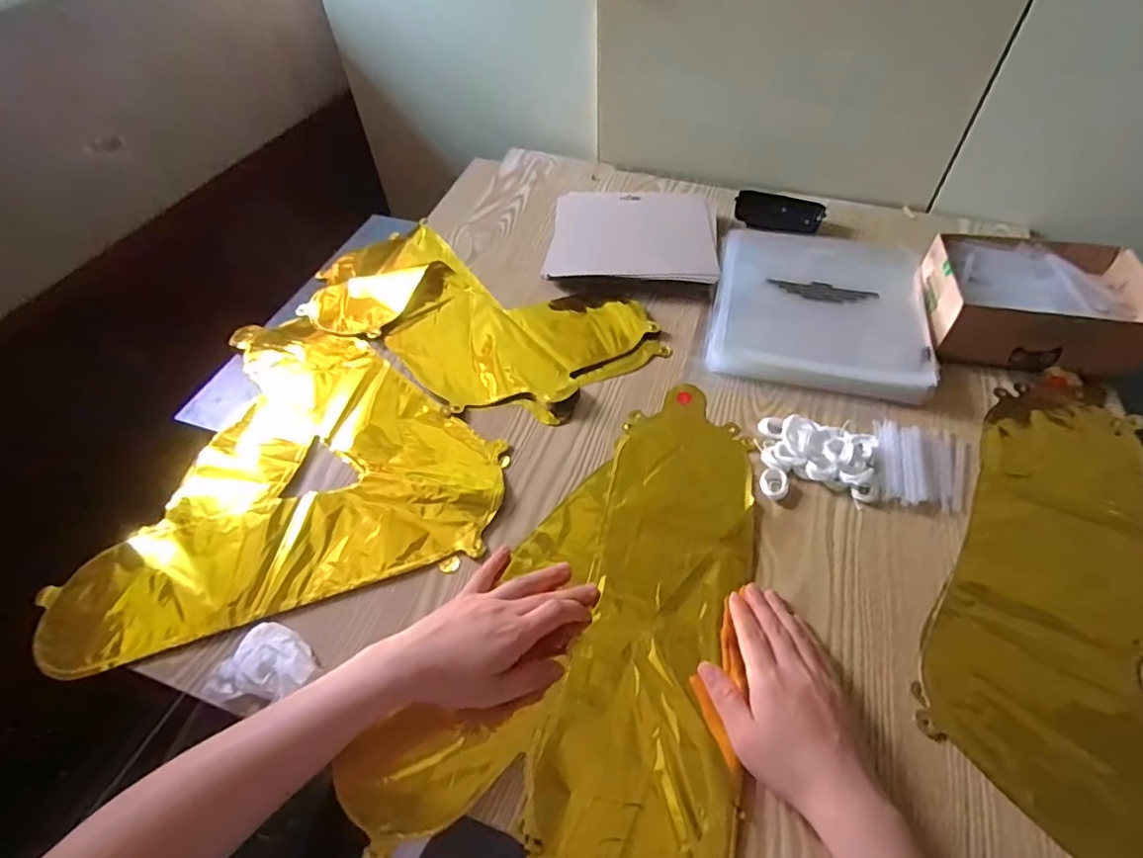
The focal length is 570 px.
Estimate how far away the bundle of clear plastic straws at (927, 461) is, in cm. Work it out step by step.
Edges: (877, 460), (969, 460)
Actual size ≈ 8.1 cm
Size in the image = 969 − 877 = 92 px
Distance from the camera = focal length × actual size ÷ size in the image = 570 × 8.1 ÷ 92 = 50.2 cm
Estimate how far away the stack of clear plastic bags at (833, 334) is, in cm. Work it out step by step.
Edges: (706, 331), (939, 367)
Actual size ≈ 26.2 cm
Size in the image = √((939 − 706)² + (367 − 331)²) = 236 px
Distance from the camera = focal length × actual size ÷ size in the image = 570 × 26.2 ÷ 236 = 63.3 cm
